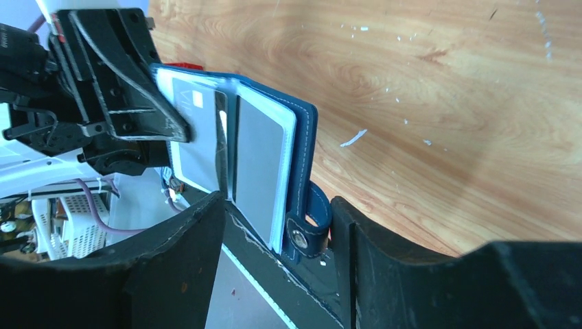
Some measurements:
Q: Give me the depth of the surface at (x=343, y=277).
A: 107 millimetres.
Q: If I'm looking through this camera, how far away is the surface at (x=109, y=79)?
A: About 236 millimetres.
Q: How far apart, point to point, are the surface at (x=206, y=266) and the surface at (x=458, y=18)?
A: It comes to 253 millimetres.
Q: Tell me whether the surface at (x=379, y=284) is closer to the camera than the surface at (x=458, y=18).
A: Yes.
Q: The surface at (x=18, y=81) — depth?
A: Its depth is about 260 millimetres.
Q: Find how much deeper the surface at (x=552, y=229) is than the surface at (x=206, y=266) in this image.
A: Estimated 83 millimetres.
